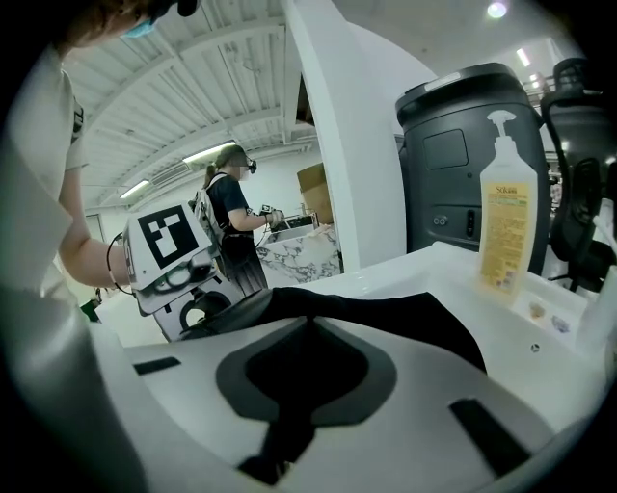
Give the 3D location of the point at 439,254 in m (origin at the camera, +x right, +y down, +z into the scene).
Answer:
(0.351, 0.024, 0.323)

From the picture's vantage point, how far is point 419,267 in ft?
1.02

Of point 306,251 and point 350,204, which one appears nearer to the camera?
point 350,204

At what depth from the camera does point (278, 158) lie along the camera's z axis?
11.007 feet

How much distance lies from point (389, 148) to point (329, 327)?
643 millimetres

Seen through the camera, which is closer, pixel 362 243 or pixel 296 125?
pixel 362 243

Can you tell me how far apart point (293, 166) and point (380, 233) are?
3563mm

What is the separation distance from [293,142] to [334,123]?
3.46 m

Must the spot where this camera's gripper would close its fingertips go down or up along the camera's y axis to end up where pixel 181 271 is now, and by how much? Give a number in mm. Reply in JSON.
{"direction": "up", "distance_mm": 26}

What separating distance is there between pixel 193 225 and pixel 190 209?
0.02 metres

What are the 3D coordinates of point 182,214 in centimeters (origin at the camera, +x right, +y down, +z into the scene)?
(-13.8, -3.4, 12.6)

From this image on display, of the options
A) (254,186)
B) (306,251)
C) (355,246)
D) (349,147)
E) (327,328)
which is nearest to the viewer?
(327,328)

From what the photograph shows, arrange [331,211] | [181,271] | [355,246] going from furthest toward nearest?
1. [331,211]
2. [355,246]
3. [181,271]

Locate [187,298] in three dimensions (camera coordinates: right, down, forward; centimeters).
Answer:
(-14.0, 5.9, 13.1)

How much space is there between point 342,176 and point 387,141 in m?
0.23

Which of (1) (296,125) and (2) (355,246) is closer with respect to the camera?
(2) (355,246)

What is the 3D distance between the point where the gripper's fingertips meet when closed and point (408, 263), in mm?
340

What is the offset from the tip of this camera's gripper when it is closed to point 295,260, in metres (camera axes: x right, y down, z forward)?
(-0.083, 0.033, 0.747)

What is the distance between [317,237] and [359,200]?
0.38m

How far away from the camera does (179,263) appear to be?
0.12 m

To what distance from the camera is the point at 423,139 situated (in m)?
0.39

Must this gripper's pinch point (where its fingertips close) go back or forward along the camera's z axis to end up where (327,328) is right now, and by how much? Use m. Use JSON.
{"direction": "back", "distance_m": 0.020}

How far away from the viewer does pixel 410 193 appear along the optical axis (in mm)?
548

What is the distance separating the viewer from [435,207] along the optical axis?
44.4 cm

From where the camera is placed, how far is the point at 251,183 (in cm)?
344.0

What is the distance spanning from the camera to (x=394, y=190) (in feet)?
1.66

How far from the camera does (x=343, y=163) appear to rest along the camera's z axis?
471 mm
